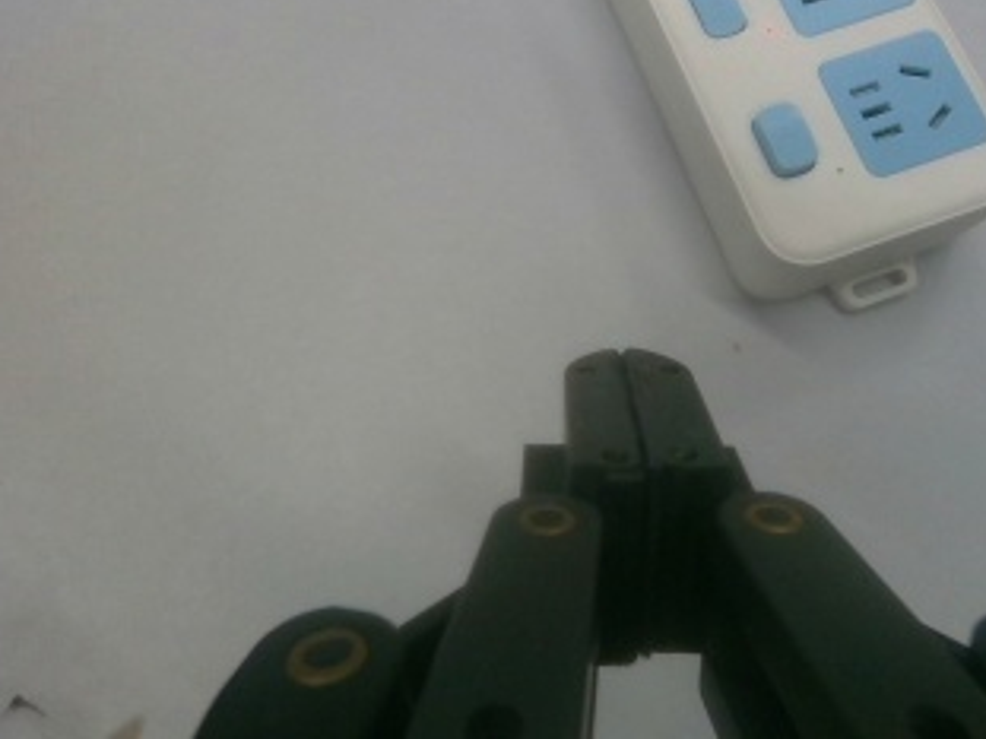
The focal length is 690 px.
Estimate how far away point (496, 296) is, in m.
0.191
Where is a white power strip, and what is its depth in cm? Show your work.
Position in the image: (816, 122)
Edges: (686, 165), (958, 42)
Size in pixels = √((958 − 686)² + (165 − 42)²) = 299 px
Actual size ≈ 7.4 cm
Distance from the camera = focal length × actual size ÷ size in pixels = 690 × 7.4 ÷ 299 = 17.1 cm
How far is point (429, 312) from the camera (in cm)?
19.0
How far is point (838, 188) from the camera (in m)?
0.165
